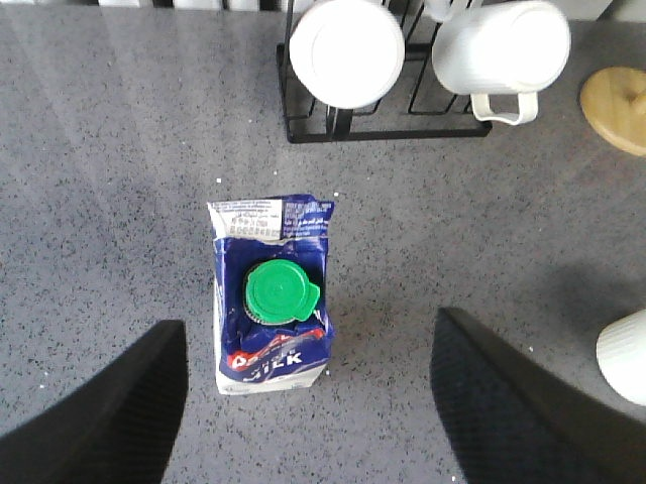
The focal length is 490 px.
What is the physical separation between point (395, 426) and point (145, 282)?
0.799 ft

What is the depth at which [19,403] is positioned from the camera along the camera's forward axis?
38.0 cm

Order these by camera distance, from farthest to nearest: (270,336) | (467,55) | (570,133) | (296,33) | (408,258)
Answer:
(570,133) → (408,258) → (467,55) → (296,33) → (270,336)

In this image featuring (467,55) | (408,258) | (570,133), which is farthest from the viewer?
(570,133)

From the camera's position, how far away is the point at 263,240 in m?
0.254

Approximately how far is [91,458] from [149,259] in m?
0.394

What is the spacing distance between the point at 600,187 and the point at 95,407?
0.585m

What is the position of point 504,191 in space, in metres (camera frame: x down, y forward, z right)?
(-0.031, 0.530, 0.193)

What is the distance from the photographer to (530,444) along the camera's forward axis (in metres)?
0.074

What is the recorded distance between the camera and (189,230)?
460mm

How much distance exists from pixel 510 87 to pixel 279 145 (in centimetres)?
22.8

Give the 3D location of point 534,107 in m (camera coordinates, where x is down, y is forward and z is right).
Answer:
(-0.099, 0.437, 0.185)

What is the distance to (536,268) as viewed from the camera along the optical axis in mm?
492

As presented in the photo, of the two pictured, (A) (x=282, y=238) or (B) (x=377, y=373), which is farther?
(B) (x=377, y=373)

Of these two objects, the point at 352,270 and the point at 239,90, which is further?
the point at 239,90

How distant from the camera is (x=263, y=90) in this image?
0.547 meters

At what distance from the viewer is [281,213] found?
26.0 cm

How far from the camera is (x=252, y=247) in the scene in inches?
9.88

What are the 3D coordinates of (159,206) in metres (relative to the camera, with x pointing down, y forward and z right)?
(-0.013, 0.467, -0.154)

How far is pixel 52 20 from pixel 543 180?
1.854 feet

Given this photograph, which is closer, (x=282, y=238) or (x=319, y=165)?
(x=282, y=238)

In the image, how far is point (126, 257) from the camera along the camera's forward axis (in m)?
0.441
